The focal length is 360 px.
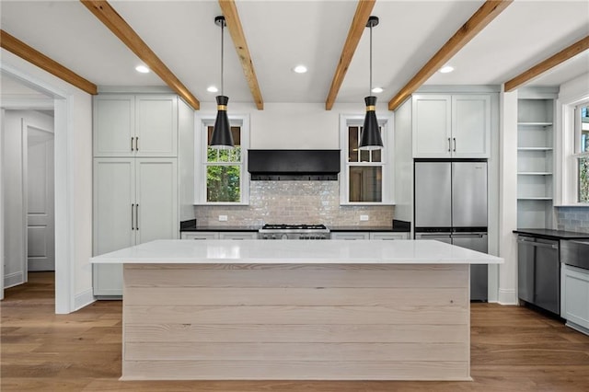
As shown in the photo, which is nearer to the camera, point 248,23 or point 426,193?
point 248,23

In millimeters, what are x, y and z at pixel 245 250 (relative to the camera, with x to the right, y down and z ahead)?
(-332, 369, 2449)

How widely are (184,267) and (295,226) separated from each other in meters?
2.41

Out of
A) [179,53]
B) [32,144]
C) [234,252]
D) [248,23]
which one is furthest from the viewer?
[32,144]

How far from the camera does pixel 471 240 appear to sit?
14.3ft

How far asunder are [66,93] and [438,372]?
439 cm

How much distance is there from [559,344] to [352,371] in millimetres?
1963

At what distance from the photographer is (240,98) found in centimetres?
493

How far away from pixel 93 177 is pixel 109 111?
817 mm

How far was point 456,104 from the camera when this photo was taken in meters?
4.42

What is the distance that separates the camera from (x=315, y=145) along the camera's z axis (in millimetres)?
5090

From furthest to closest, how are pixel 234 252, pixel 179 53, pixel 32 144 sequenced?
pixel 32 144 > pixel 179 53 > pixel 234 252

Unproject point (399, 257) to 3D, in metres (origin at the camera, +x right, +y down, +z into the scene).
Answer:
(0.64, 0.37, 2.22)

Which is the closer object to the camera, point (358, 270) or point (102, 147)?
point (358, 270)

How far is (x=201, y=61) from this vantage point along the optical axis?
3.59m

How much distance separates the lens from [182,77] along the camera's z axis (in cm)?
407

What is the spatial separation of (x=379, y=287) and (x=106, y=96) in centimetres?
392

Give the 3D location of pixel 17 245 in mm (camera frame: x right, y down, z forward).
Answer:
(-4057, 722, 5328)

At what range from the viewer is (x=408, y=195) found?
452 cm

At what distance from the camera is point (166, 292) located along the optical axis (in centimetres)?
246

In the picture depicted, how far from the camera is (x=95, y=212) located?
14.4 ft

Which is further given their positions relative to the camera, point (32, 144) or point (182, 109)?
point (32, 144)

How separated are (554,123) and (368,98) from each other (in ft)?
9.82
